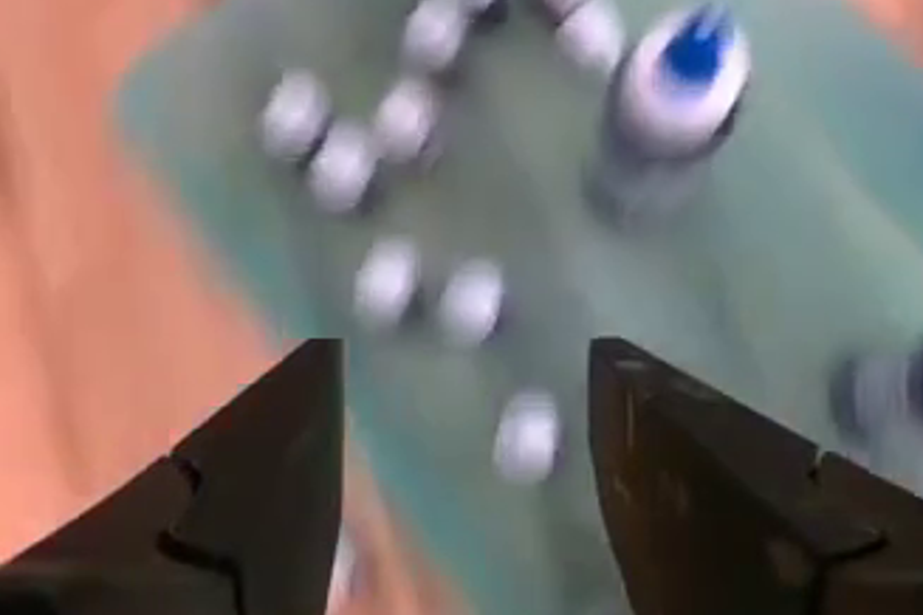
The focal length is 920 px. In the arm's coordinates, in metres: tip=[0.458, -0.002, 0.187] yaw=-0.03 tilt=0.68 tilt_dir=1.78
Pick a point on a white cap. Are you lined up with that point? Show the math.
White cap: pixel (345, 162)
Going straight down, the gripper lands at: (533, 451)
Offset right in the picture ≈ -0.052 m
Offset up in the picture ≈ 0.083 m
Picture right, in the arm's axes = (cos(yaw), sin(yaw)) = (cos(-0.03), sin(-0.03)) = (1.000, -0.030)
Picture up, in the arm's axes = (-sin(yaw), cos(yaw)) = (0.030, 1.000)
Move = offset right × picture right + offset up × picture up = -0.052 × (1.000, -0.030) + 0.083 × (0.030, 1.000) = (-0.050, 0.085) m
Target = tip + move = (0.458, -0.002) + (-0.050, 0.085) = (0.408, 0.083) m
Distance to move = √((-0.050)² + 0.085²) = 0.099 m
Lined up (within 0.02 m)? 0.099 ≥ 0.02, so no
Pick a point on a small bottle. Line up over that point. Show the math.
Small bottle: pixel (684, 71)
Going straight down, the gripper lands at: (533, 451)
Offset right in the picture ≈ 0.042 m
Offset up in the picture ≈ 0.082 m
Picture right, in the arm's axes = (cos(yaw), sin(yaw)) = (cos(-0.03), sin(-0.03)) = (1.000, -0.030)
Picture up, in the arm's axes = (-sin(yaw), cos(yaw)) = (0.030, 1.000)
Move = offset right × picture right + offset up × picture up = 0.042 × (1.000, -0.030) + 0.082 × (0.030, 1.000) = (0.044, 0.081) m
Target = tip + move = (0.458, -0.002) + (0.044, 0.081) = (0.502, 0.079) m
Distance to move = √(0.044² + 0.081²) = 0.092 m
Lined up to begin with (within 0.02 m)? 0.092 ≥ 0.02, so no
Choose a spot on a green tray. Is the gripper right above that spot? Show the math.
Green tray: pixel (876, 227)
Going straight down, the gripper lands at: (533, 451)
Offset right in the picture ≈ 0.112 m
Offset up in the picture ≈ 0.070 m
Picture right, in the arm's axes = (cos(yaw), sin(yaw)) = (cos(-0.03), sin(-0.03)) = (1.000, -0.030)
Picture up, in the arm's axes = (-sin(yaw), cos(yaw)) = (0.030, 1.000)
Move = offset right × picture right + offset up × picture up = 0.112 × (1.000, -0.030) + 0.070 × (0.030, 1.000) = (0.114, 0.067) m
Target = tip + move = (0.458, -0.002) + (0.114, 0.067) = (0.572, 0.065) m
Distance to move = √(0.114² + 0.067²) = 0.132 m
Lined up (within 0.02 m)? 0.132 ≥ 0.02, so no
